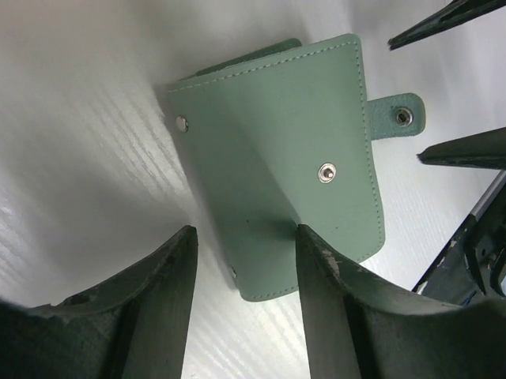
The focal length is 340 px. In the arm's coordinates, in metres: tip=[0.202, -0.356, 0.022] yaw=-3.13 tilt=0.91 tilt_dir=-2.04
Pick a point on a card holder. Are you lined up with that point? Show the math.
Card holder: at (281, 181)
Where the gripper would land if it went straight down: (245, 233)
Error right in the picture ≈ 0.011 m
Error up in the picture ≈ 0.023 m
Picture right, in the arm's axes = (cos(yaw), sin(yaw)) = (cos(-3.13), sin(-3.13)) = (-1.000, -0.012)
Picture up, in the arm's axes = (-sin(yaw), cos(yaw)) = (0.012, -1.000)
Move = error right · picture right + error up · picture up = 0.011 · (-1.000, -0.012) + 0.023 · (0.012, -1.000) = (-0.011, -0.023) m
New position = tip + move = (0.202, -0.356) + (-0.011, -0.023) = (0.191, -0.379) m
Length of the move = √((-0.011)² + (-0.023)²) = 0.025 m
Lined up (within 0.02 m)? 0.025 ≥ 0.02, so no
